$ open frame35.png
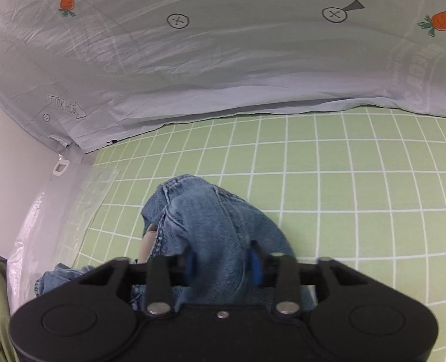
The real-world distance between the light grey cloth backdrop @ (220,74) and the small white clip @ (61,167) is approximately 51.5 cm.
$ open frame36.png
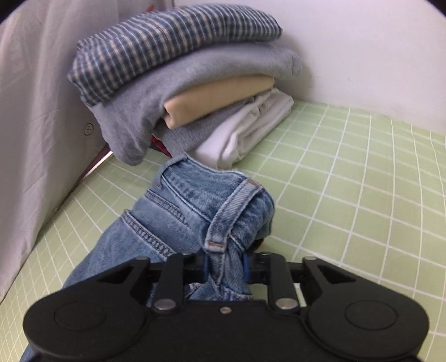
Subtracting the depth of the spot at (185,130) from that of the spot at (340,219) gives -4.3 cm.
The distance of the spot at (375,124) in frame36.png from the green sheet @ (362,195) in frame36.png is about 18.3 cm.
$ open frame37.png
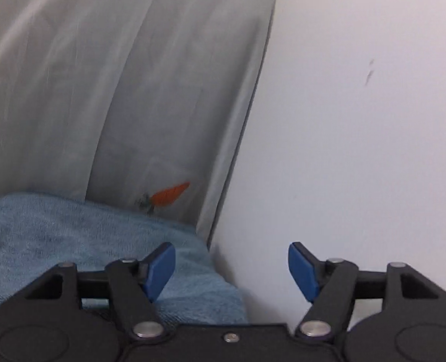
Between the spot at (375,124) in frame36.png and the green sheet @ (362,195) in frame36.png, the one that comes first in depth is the green sheet @ (362,195) in frame36.png.
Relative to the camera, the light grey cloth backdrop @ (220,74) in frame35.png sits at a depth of 28.6 cm.
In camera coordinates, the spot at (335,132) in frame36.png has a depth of 29.9 cm.
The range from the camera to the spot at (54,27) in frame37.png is 21.6 cm.
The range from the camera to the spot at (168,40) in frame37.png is 26.2 cm.
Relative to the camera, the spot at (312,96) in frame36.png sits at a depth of 37.2 cm.
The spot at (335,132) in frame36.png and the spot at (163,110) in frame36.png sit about 26.2 cm from each other.
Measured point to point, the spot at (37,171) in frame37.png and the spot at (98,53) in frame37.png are 13.3 cm apart.
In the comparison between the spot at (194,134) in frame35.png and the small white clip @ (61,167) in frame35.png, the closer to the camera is the spot at (194,134) in frame35.png.
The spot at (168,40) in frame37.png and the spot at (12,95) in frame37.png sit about 17.1 cm from each other.
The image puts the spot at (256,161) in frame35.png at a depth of 25.4 cm.
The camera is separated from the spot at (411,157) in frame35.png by 17.6 cm.
